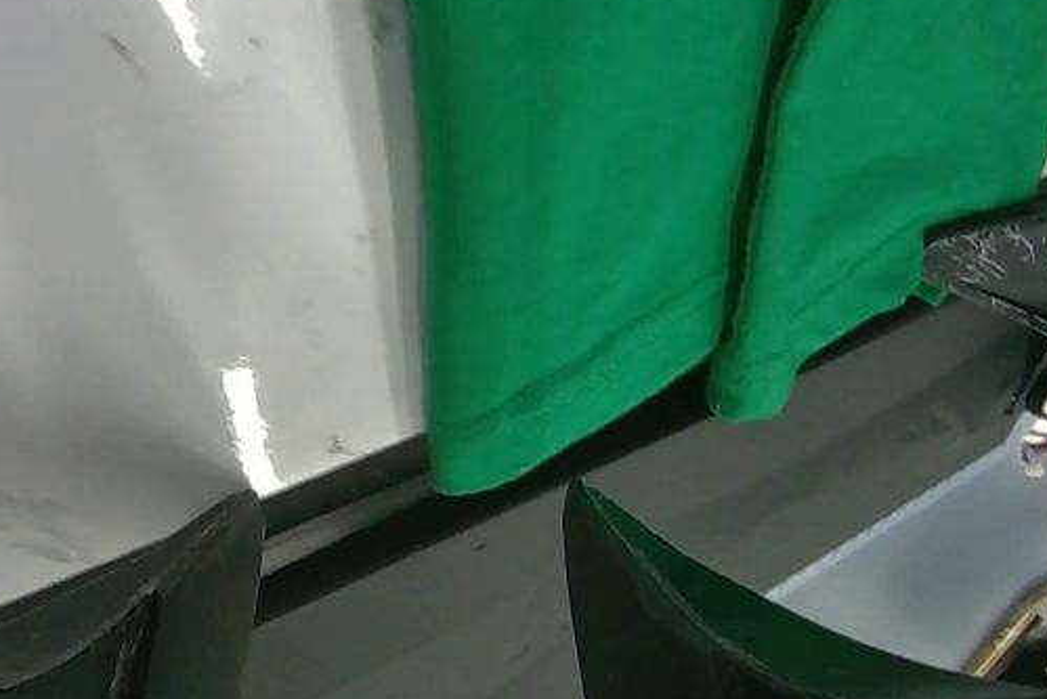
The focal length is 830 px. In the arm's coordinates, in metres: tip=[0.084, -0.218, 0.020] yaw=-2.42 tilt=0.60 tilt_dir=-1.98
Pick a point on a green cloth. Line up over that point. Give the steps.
Green cloth: at (605, 43)
Where the gripper would land: (362, 463)
Gap right in the picture ≈ 0.041 m
Gap up in the picture ≈ 0.073 m
Picture right, in the arm's axes = (cos(yaw), sin(yaw)) = (cos(-2.42), sin(-2.42)) = (-0.751, -0.661)
Picture up, in the arm's axes = (-sin(yaw), cos(yaw)) = (0.661, -0.751)
Move = gap right × picture right + gap up × picture up = 0.041 × (-0.751, -0.661) + 0.073 × (0.661, -0.751) = (0.017, -0.082) m
Goal = tip + move = (0.084, -0.218) + (0.017, -0.082) = (0.101, -0.300) m
Length of the move = √(0.017² + (-0.082)²) = 0.084 m
Lined up before moving (within 0.02 m)? 0.084 ≥ 0.02, so no
